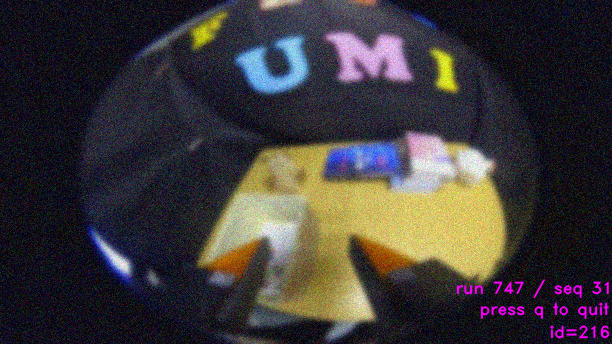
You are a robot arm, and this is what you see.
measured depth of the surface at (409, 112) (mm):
605
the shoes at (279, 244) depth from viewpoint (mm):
421
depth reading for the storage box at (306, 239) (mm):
316
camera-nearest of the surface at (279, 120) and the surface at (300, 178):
surface at (300, 178)
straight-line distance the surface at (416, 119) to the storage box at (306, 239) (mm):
804
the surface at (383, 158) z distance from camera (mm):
507
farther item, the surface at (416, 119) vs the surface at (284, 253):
surface at (416, 119)
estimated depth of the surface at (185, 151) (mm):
762
